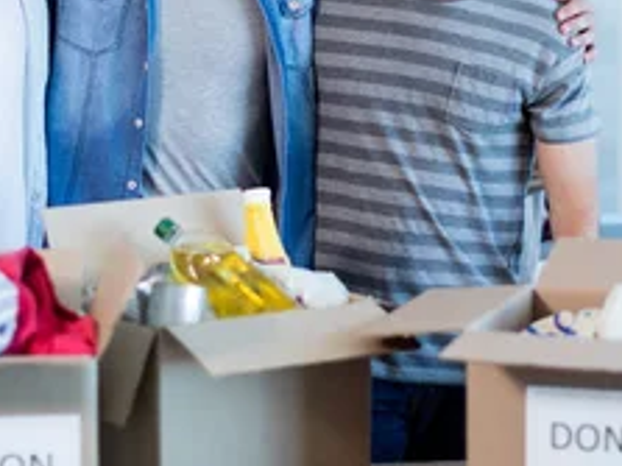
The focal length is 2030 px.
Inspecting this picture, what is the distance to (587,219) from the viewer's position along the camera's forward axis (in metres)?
2.77

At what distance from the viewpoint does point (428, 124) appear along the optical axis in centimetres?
272

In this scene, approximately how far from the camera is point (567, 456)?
1802 millimetres

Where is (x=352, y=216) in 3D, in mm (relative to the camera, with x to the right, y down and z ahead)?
(57, -23, 2762)

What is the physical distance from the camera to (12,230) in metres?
2.71

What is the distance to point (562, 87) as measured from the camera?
108 inches

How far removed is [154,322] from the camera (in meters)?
1.82

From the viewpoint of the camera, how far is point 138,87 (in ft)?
9.31

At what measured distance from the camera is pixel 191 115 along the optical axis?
2850 mm

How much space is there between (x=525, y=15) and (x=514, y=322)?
85cm

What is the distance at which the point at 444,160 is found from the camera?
8.93 feet

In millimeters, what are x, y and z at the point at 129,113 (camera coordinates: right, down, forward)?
(-253, -167, 2834)

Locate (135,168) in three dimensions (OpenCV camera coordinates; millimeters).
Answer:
(-244, -89, 2824)

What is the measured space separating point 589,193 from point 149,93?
0.63 metres

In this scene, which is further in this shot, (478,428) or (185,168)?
(185,168)

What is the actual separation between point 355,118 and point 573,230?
0.34 m

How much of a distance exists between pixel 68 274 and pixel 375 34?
0.96 metres

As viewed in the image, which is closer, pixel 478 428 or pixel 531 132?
pixel 478 428

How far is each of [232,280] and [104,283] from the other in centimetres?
16

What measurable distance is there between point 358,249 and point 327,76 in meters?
0.25

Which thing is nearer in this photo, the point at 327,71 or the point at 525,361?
the point at 525,361
